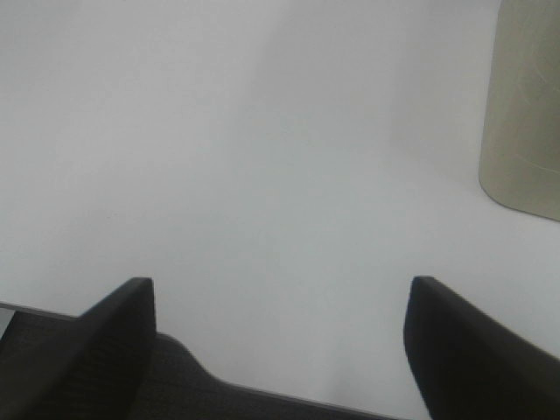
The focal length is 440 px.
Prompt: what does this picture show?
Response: a nearly empty white surface with a beige, rounded object partly in view on the right and two dark gripper fingers at the bottom.

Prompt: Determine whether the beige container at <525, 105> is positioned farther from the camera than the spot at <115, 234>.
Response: No.

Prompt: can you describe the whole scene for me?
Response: a mostly bare white surface fills the view, with part of a smooth beige or olive-toned rounded object cut off at the upper right edge. two dark, blurry gripper fingers poke in from the bottom. past the near edge of the white surface it's dark.

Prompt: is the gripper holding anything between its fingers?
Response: no, there's nothing between them

